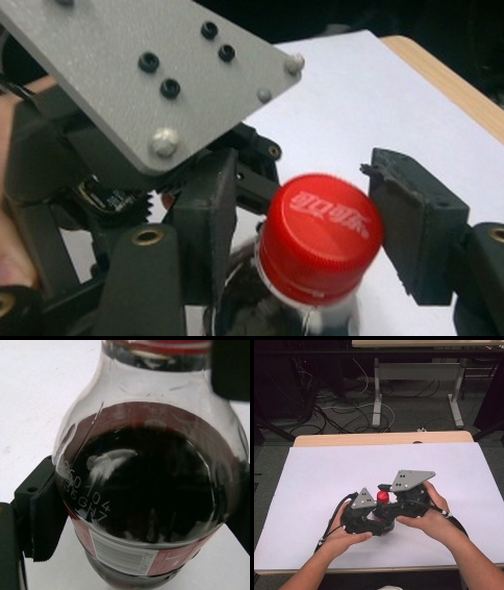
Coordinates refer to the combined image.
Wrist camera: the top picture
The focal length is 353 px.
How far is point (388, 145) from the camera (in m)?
0.407
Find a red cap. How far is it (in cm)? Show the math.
Position in the image: (321, 233)
Opposite edges: (283, 295), (350, 183)
Span in the image = √((350 - 283)² + (295 - 183)²) = 131 px
Real span ≈ 3.9 cm
Depth = focal length × real span / span in the image = 353 × 3.9 / 131 = 10.5 cm
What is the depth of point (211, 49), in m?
0.077
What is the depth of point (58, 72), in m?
0.060
